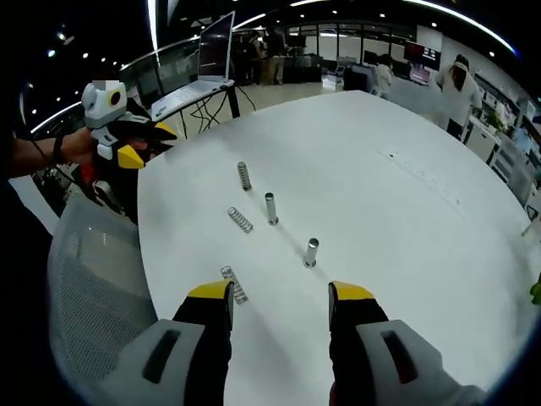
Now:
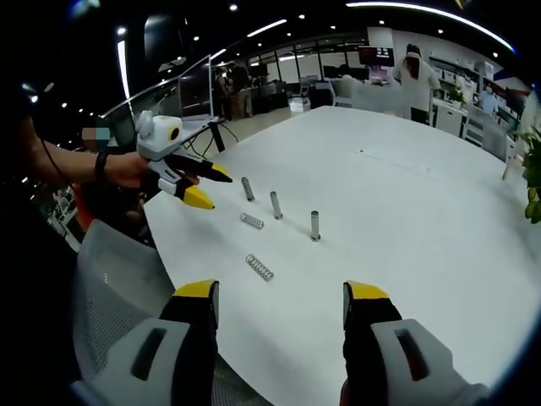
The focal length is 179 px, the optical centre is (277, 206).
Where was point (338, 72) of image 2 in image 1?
[379, 60]
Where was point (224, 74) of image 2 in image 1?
[260, 38]
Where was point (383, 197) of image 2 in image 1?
[403, 226]
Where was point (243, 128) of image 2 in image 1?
[269, 95]
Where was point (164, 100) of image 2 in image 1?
[193, 55]
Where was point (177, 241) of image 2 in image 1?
[158, 222]
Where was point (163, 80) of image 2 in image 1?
[195, 36]
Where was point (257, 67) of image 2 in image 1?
[295, 37]
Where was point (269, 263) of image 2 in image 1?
[246, 280]
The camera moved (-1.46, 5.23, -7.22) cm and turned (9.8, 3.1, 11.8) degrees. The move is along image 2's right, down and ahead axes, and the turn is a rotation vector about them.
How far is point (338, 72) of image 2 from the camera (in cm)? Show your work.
Match in image 1: (379, 60)
Lens distortion: too large to triangulate
Depth ≈ 382.6 cm
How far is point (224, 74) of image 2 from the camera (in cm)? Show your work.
Match in image 1: (260, 38)
Lens distortion: too large to triangulate
Depth ≈ 377.4 cm
